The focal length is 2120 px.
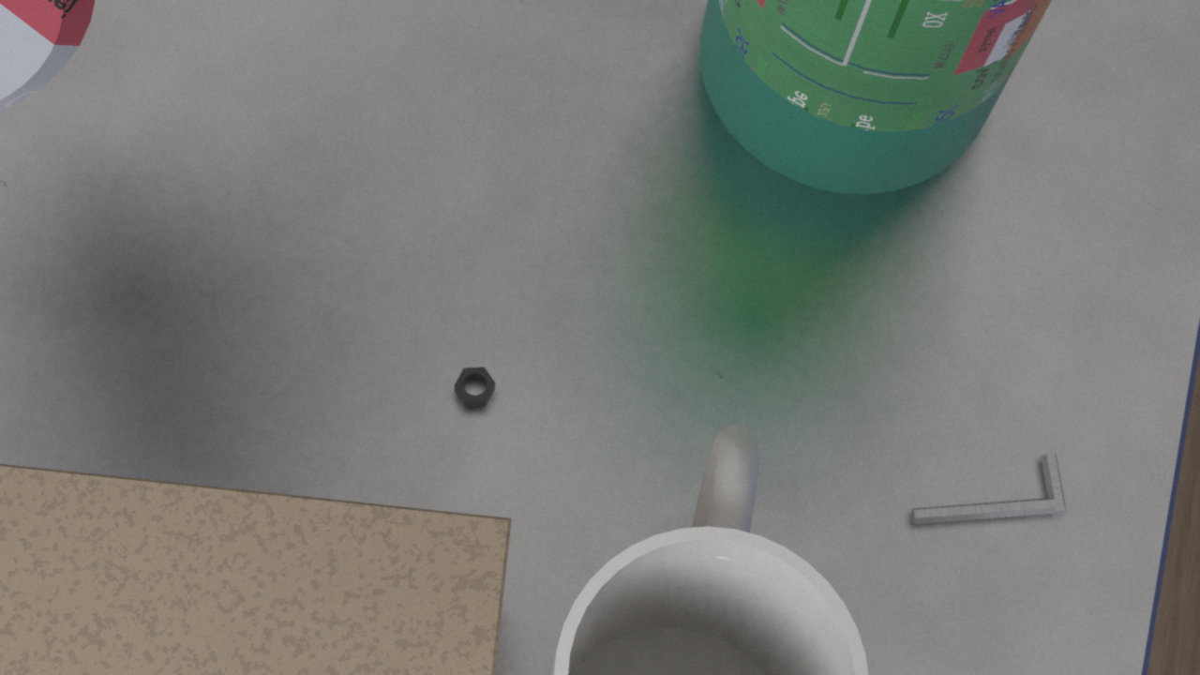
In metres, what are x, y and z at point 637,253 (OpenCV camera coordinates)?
(0.010, -0.023, 0.593)

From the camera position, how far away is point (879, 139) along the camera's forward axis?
57.2cm

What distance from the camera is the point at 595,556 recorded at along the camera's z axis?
1.839 ft

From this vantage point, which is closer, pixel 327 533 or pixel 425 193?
pixel 327 533

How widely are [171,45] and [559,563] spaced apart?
187 millimetres

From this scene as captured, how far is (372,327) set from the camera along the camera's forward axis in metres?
0.579

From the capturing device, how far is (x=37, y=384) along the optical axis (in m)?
0.566

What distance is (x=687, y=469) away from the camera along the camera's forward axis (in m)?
0.571

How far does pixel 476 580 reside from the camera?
47.4 cm

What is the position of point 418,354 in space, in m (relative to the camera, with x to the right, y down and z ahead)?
(-0.049, 0.005, 0.577)

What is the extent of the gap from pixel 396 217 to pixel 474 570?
0.483 ft

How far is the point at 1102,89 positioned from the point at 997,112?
0.033 metres

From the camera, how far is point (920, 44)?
1.716 ft

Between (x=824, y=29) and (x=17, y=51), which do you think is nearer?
(x=17, y=51)

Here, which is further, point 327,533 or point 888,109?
point 888,109

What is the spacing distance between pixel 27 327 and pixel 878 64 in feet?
0.777

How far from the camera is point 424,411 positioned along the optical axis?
0.571m
